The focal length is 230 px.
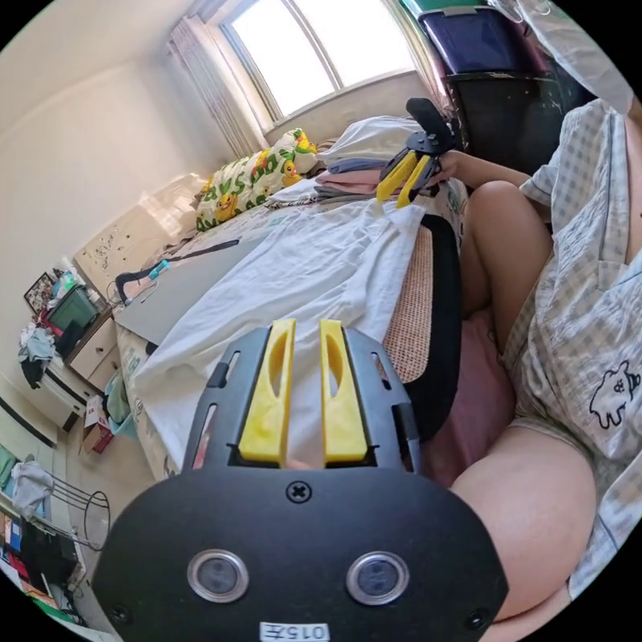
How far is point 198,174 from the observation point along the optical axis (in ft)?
7.128

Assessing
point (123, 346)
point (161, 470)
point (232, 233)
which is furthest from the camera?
point (232, 233)

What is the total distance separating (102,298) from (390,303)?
2517mm

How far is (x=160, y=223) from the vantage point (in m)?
1.932

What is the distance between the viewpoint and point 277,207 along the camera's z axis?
40.69 inches

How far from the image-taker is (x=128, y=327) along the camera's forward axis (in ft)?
2.462

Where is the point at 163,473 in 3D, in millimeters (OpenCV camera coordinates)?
(-209, 210, 216)

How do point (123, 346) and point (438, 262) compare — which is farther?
point (123, 346)

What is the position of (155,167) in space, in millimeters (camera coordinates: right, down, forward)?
(-1867, -1750, 1749)

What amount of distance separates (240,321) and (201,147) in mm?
3155

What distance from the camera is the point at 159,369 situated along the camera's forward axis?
0.991 feet

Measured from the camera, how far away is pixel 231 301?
39.5 centimetres

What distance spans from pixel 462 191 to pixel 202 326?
1.121 metres

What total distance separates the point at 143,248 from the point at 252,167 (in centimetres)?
142.3

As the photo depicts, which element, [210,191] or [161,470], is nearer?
[161,470]

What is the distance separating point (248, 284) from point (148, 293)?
103.9 cm

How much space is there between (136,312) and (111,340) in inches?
36.98

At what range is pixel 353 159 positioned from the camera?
62.7cm

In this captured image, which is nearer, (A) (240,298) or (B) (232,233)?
(A) (240,298)

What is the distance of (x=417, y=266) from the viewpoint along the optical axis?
1.120ft

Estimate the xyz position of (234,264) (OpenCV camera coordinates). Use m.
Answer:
(-0.270, -0.178, 0.657)

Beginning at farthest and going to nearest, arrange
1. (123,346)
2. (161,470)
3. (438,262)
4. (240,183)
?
1. (240,183)
2. (123,346)
3. (438,262)
4. (161,470)

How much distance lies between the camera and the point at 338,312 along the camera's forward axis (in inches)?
10.03
